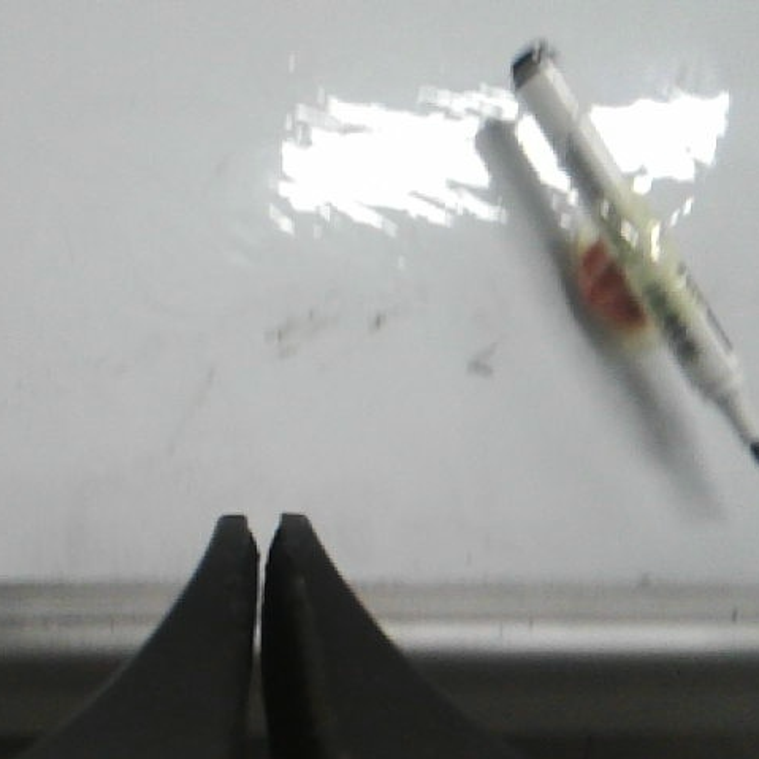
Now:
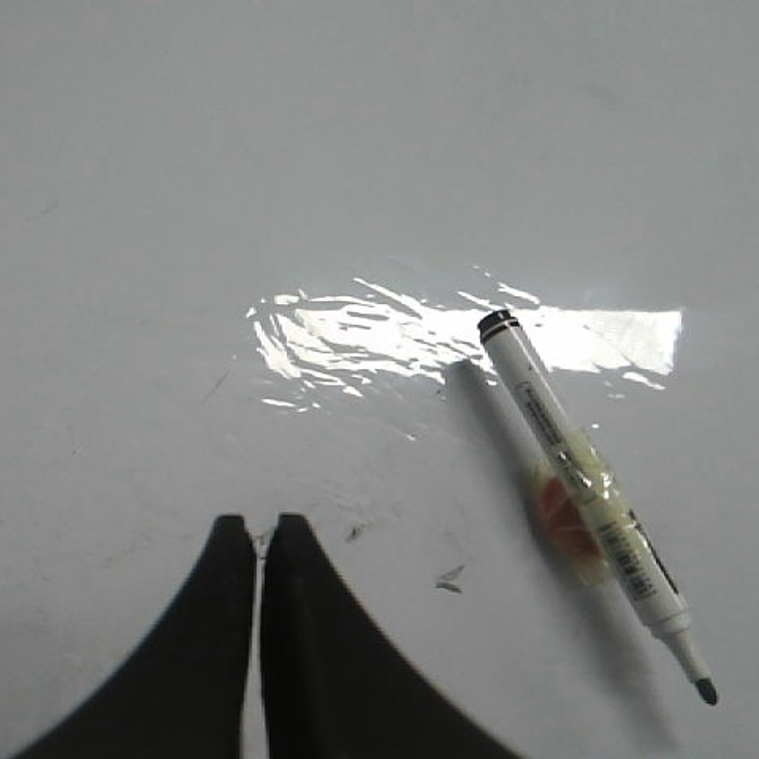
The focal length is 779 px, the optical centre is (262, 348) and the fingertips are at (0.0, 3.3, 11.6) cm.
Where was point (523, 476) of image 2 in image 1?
[561, 241]
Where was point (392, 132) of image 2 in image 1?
out of view
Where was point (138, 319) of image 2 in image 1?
[125, 99]
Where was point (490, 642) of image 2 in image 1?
[524, 421]
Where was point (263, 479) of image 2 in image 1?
[277, 272]
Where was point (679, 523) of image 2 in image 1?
[734, 279]
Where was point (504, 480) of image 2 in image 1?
[540, 248]
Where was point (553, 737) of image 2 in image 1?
[591, 517]
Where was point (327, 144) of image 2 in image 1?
out of view
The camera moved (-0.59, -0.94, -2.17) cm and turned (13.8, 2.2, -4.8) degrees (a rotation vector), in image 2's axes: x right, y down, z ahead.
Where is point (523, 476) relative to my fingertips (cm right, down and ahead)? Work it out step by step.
In image 1: (561, 241)
Lens distortion: small, but the shift is too small to rely on once the turn is undone
Depth by eye ≈ 27.4 cm
Right of the camera = (x − centre x) × depth ÷ focal length = (523 − 262) × 27.4 ÷ 779 = 9.2 cm
Down from the camera = (y − centre y) × depth ÷ focal length = (476 − 348) × 27.4 ÷ 779 = 4.5 cm
From the fingertips = (right, down, depth) − fingertips = (9.2, 4.5, 27.4) − (0.0, 3.3, 11.6) = (9.2, 1.2, 15.8) cm
Would the fingertips close on that exact spot? no
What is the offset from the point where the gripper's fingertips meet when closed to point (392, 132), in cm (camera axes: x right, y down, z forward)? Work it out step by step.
In image 1: out of view, so can't triangulate
Depth by eye ≈ 34.3 cm
Right of the camera = (x − centre x) × depth ÷ focal length = (392 − 262) × 34.3 ÷ 779 = 5.7 cm
Down from the camera = (y − centre y) × depth ÷ focal length = (132 − 348) × 34.3 ÷ 779 = -9.5 cm
From the fingertips = (right, down, depth) − fingertips = (5.7, -9.5, 34.3) − (0.0, 3.3, 11.6) = (5.7, -12.8, 22.7) cm
Would the fingertips close on that exact spot? no
